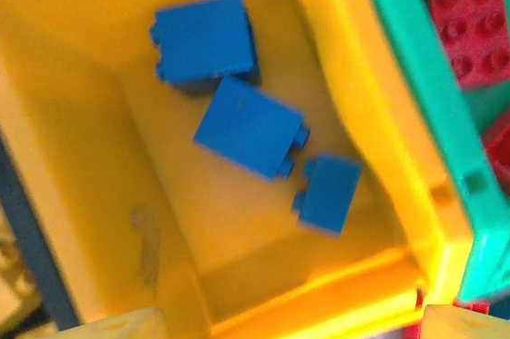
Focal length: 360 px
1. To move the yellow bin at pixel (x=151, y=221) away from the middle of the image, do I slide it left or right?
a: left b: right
a
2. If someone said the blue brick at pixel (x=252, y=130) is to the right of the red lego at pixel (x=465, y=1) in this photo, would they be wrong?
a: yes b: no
a
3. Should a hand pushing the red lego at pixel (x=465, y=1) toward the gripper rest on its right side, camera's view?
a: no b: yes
b
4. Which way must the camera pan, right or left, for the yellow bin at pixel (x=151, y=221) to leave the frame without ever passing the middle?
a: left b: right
b
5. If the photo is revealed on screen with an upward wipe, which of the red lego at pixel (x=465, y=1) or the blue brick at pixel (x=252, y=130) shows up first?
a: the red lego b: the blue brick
b
